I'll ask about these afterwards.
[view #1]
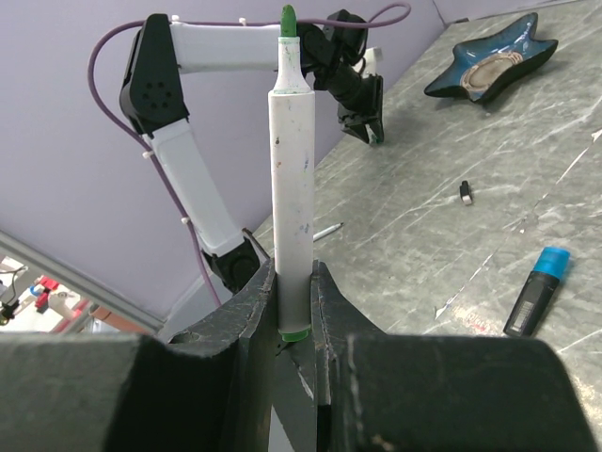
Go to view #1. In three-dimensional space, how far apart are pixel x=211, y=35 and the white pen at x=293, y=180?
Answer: 17.8in
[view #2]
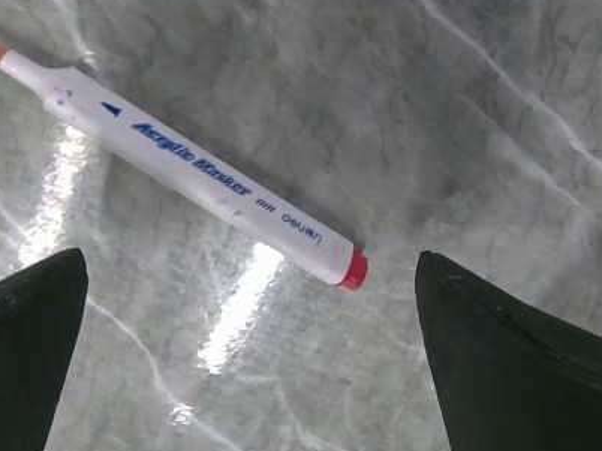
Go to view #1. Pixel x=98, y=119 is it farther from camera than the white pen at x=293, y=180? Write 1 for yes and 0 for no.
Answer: 1
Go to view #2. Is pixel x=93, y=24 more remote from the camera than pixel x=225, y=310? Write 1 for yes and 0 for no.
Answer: 0
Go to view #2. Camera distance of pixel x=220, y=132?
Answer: 5.9in
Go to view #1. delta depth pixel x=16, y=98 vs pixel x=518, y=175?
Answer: 5.1in
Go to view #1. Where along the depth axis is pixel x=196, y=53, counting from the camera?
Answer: 18.7in
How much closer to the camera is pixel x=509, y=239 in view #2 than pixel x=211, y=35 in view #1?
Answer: 12.3in
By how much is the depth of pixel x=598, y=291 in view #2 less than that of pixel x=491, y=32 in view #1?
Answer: 23.2in
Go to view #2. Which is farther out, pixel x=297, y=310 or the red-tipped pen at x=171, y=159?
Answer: Pixel x=297, y=310
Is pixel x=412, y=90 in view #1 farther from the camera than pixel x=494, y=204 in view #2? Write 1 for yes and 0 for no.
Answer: 1
